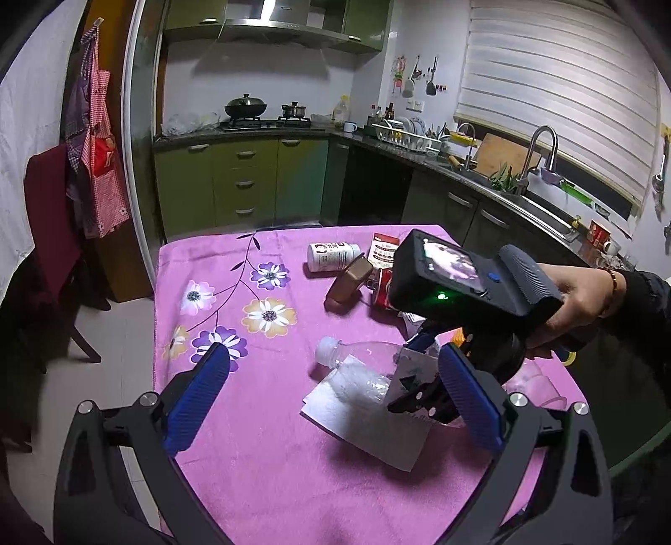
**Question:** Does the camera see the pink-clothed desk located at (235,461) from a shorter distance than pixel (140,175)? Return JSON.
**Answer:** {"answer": true}

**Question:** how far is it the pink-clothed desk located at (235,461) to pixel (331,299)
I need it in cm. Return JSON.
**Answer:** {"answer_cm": 26}

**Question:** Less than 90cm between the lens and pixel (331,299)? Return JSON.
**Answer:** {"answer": true}

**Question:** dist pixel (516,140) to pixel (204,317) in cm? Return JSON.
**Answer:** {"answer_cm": 173}

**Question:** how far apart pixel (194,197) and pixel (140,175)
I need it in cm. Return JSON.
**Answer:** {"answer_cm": 54}

